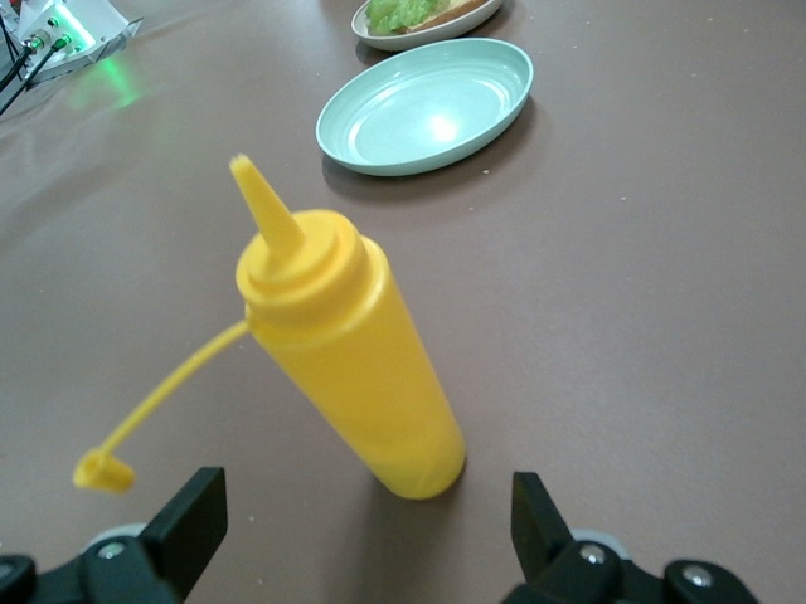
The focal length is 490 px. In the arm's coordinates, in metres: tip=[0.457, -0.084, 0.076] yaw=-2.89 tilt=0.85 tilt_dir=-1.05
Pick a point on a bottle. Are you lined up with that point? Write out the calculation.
Bottle: pixel (353, 365)
Where the gripper would land if lowered straight down: (433, 540)
Gap right in the image ≈ 0.007 m, after correcting for the viewing angle (in raw pixels, the point is left of the landing spot)
Gap up in the image ≈ 0.021 m
Image right, in the arm's axes = (cos(yaw), sin(yaw)) = (cos(-2.89), sin(-2.89)) = (-0.969, -0.249)
Image up, in the arm's axes = (-sin(yaw), cos(yaw)) = (0.249, -0.969)
Move = gap right × image right + gap up × image up = 0.007 × (-0.969, -0.249) + 0.021 × (0.249, -0.969) = (-0.002, -0.022) m
Target = tip + move = (0.457, -0.084) + (-0.002, -0.022) = (0.455, -0.106) m
Distance to move = √((-0.002)² + (-0.022)²) = 0.022 m
Lined up (within 0.02 m)? 0.022 ≥ 0.02, so no
